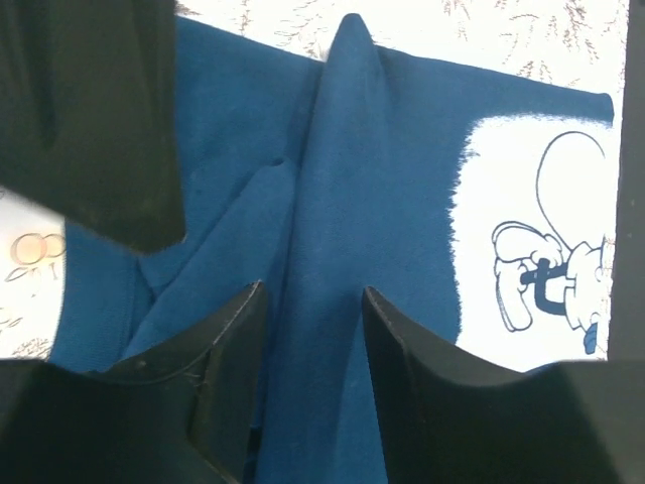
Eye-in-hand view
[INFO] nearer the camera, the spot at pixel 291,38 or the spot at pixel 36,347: spot at pixel 36,347
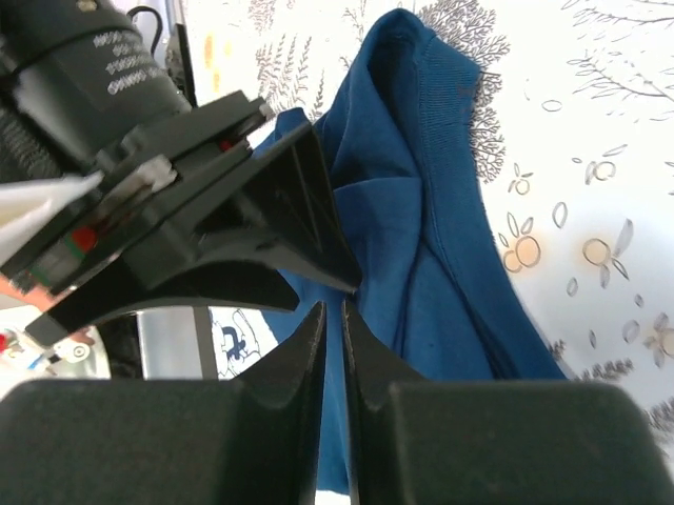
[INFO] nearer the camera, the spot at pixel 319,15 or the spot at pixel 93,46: spot at pixel 93,46
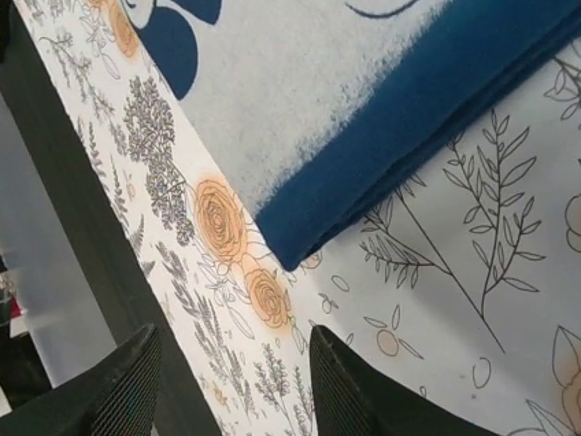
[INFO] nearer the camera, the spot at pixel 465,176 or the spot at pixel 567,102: spot at pixel 567,102
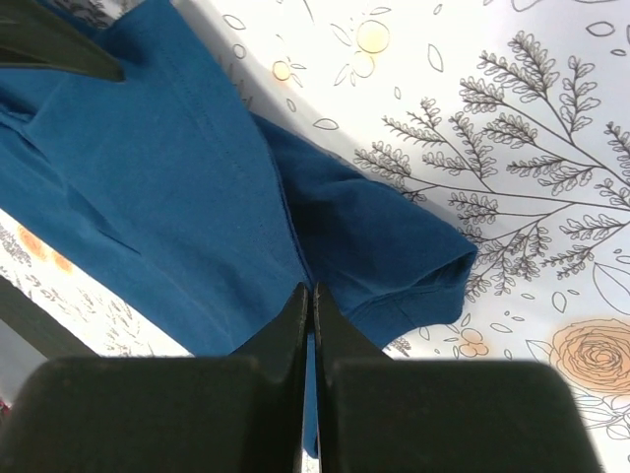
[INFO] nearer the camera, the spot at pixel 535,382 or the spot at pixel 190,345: spot at pixel 535,382
